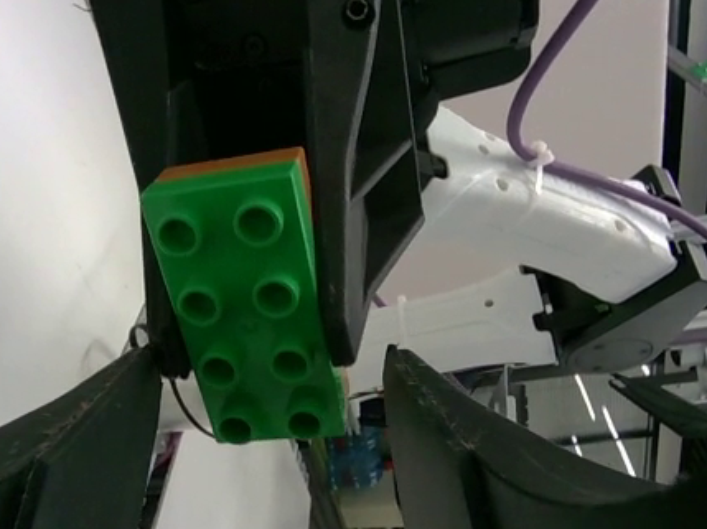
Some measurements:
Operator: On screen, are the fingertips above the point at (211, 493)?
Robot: Yes.
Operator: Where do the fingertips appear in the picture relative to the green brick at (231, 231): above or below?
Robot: In the picture, the fingertips are below the green brick at (231, 231).
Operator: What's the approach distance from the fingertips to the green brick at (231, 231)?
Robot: 0.007 meters ahead.
